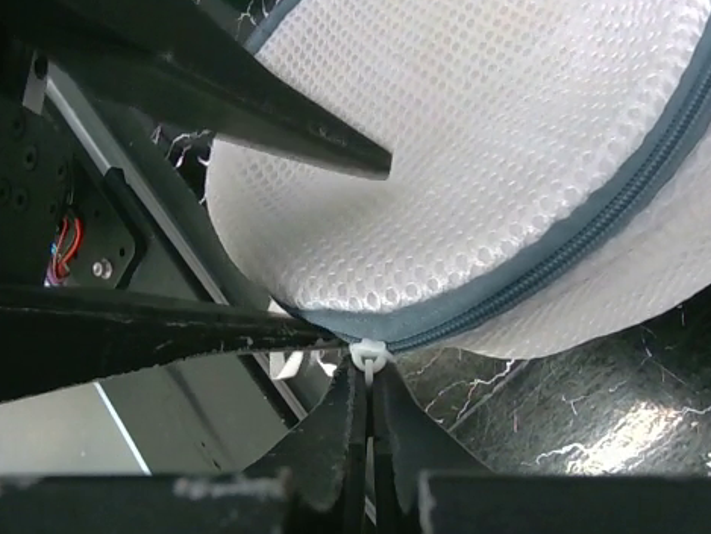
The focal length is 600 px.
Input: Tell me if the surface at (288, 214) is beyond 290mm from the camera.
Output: No.
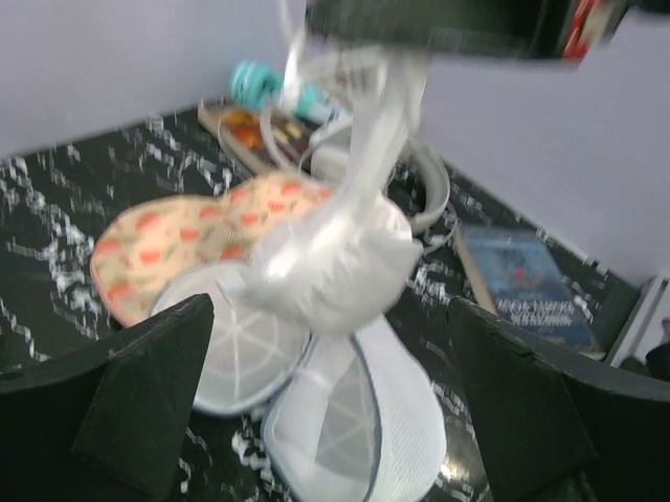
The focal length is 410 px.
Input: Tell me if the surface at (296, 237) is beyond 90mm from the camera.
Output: Yes.
